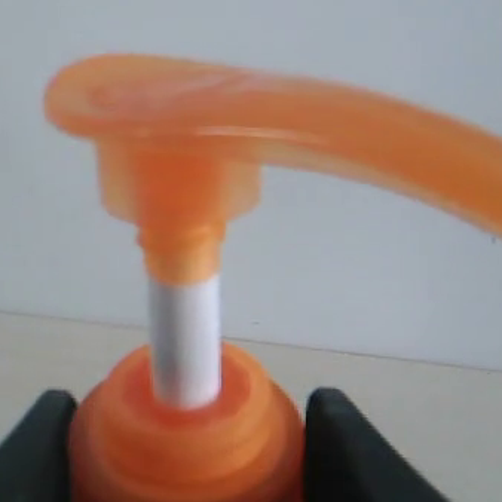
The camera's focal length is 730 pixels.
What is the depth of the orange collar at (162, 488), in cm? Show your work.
Real span ≈ 3.1 cm
Opposite edges: (74, 490), (301, 486)
Apparent span = √((301 - 74)² + (490 - 486)²) = 227 px
Distance from the camera = focal length × real span / apparent span = 730 × 3.1 / 227 = 10.0 cm
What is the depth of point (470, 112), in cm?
41.6
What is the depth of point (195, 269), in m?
0.087
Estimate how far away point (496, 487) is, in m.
0.419
